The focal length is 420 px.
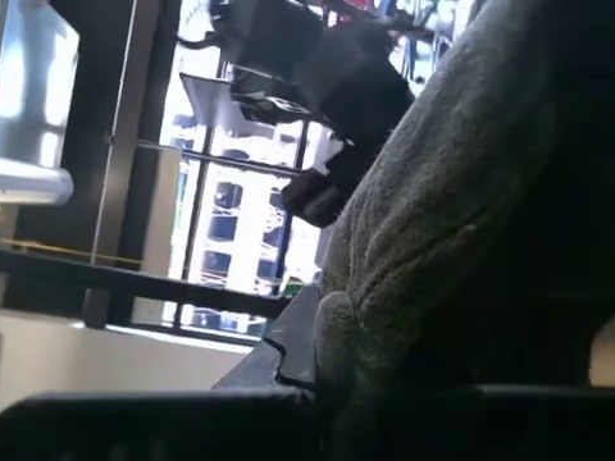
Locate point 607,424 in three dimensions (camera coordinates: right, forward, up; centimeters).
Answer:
(2.6, 3.6, -1.7)

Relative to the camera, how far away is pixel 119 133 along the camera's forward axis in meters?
3.450

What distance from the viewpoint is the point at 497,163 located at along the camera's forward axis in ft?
0.255

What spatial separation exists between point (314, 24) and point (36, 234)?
12.552ft

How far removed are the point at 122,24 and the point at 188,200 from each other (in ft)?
5.146

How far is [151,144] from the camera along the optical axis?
3534mm

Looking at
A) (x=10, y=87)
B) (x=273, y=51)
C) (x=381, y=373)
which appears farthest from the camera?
(x=10, y=87)

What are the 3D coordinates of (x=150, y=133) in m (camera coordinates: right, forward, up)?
(-1.363, 3.530, 0.839)

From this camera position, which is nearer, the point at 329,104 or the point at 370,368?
the point at 370,368

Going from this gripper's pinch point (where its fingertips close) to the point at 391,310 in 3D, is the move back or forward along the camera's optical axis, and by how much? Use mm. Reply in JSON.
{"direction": "back", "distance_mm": 35}

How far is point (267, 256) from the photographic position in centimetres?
366.8

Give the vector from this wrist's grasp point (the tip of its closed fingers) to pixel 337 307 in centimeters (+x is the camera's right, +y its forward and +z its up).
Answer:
(0.0, -3.1, 0.4)

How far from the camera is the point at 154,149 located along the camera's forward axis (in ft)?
11.613

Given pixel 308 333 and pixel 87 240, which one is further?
pixel 87 240

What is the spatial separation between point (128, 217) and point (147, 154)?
57.2 centimetres

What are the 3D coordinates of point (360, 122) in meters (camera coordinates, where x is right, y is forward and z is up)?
(0.037, 0.296, 0.077)

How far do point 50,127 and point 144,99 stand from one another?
789mm

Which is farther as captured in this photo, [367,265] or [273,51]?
[273,51]

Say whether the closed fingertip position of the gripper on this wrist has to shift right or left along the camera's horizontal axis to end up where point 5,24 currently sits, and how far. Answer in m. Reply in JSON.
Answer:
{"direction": "left", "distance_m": 1.791}

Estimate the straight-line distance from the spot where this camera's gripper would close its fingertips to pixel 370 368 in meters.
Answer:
0.043

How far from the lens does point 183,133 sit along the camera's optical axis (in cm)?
355.6

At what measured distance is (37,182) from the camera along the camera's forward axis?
6.901ft

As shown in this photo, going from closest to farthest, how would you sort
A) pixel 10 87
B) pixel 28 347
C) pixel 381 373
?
1. pixel 381 373
2. pixel 10 87
3. pixel 28 347

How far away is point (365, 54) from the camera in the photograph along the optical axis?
28.8cm

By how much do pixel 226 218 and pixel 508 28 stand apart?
361.1 cm

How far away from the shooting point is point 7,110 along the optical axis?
2502mm

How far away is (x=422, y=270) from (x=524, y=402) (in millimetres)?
39
